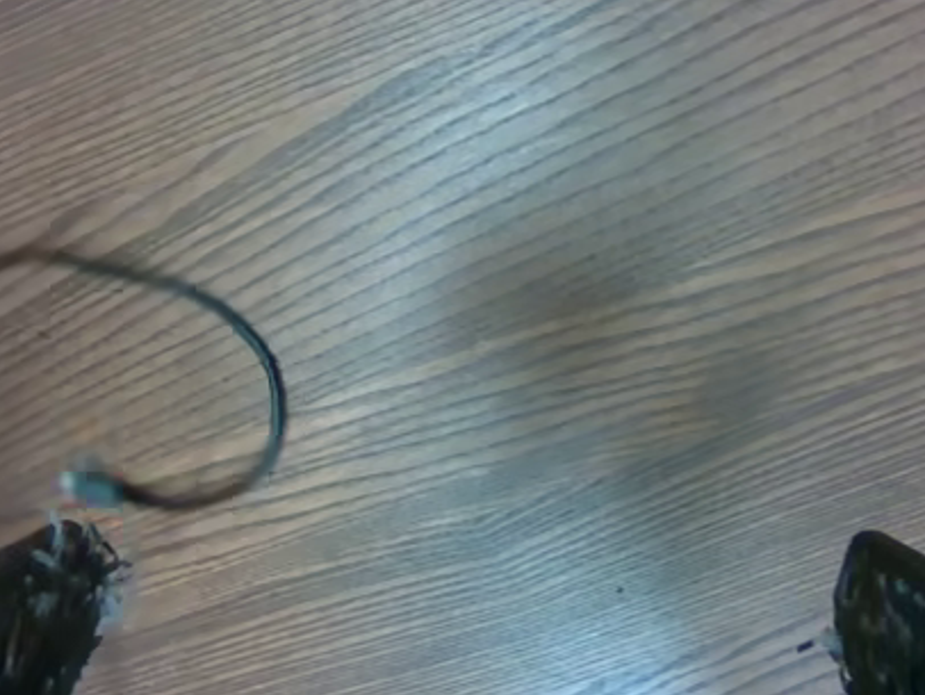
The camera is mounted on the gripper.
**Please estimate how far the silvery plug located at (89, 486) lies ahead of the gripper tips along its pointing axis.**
approximately 20.0 cm

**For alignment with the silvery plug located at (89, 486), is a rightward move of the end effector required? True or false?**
false

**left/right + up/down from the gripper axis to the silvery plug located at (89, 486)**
left: 18.3 cm, down: 15.1 cm

